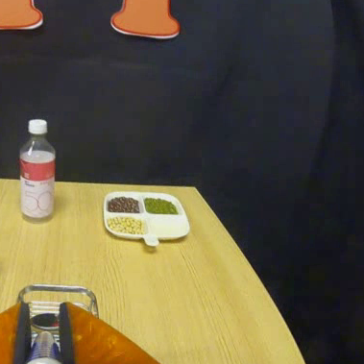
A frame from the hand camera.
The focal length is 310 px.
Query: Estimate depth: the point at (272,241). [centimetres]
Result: 91.6 centimetres.
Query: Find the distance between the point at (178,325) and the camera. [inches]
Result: 13.8 inches.
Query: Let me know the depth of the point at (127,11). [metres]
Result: 0.568 metres.
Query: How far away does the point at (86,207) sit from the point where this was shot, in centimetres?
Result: 56.5 centimetres.
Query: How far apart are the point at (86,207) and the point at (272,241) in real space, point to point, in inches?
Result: 23.5 inches.
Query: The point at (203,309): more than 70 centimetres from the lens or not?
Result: No.
